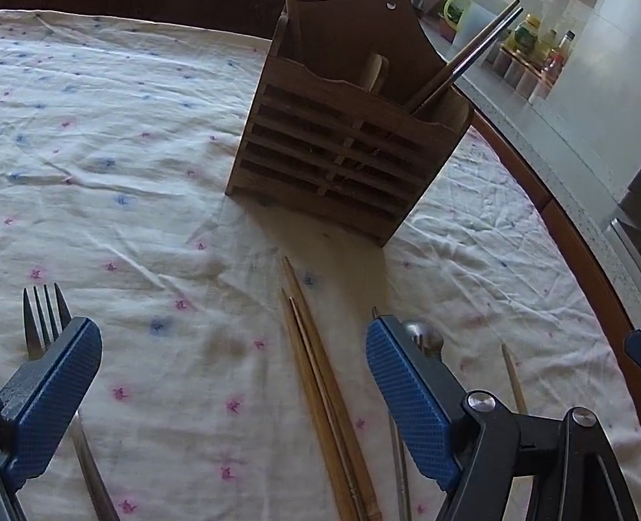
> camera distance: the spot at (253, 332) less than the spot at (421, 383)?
no
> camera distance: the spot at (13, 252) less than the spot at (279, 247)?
yes
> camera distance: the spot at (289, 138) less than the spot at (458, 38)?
yes
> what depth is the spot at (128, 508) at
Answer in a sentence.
That's 5.5in.
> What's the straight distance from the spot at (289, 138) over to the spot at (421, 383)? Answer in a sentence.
They're about 8.5in apart.
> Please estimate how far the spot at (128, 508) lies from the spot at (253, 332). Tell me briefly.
Close to 4.9in.
